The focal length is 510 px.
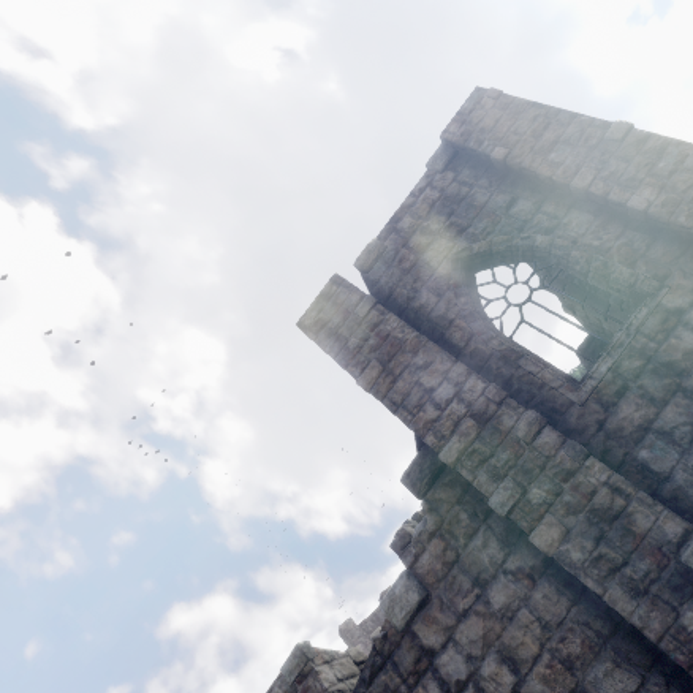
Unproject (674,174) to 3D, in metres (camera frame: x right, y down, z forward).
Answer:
(4.88, -2.54, 6.86)

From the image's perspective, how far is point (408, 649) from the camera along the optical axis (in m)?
7.23

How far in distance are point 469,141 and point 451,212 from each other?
4.63ft

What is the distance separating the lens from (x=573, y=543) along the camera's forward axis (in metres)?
6.15

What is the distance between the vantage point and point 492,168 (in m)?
9.04

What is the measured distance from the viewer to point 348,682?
7.84m

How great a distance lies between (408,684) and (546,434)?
3797 mm

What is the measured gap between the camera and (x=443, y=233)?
9167mm

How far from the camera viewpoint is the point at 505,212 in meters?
8.58

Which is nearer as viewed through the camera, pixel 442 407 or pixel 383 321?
pixel 442 407

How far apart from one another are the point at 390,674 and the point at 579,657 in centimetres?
258

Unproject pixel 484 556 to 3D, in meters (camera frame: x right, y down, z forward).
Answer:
(1.94, 2.83, 7.02)

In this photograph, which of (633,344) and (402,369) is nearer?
(633,344)

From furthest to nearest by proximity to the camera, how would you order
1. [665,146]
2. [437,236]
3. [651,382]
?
1. [437,236]
2. [665,146]
3. [651,382]

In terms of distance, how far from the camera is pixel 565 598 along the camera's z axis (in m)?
6.33

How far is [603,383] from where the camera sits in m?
6.82

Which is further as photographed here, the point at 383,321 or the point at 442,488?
the point at 383,321

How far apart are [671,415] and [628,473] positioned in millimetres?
937

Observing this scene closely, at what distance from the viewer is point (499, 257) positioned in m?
8.64

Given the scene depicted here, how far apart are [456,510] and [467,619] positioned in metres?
1.35

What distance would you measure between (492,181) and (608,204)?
2200 mm

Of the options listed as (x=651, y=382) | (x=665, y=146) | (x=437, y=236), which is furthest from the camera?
(x=437, y=236)

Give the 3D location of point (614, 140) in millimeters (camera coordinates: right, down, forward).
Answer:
(4342, -3326, 7508)
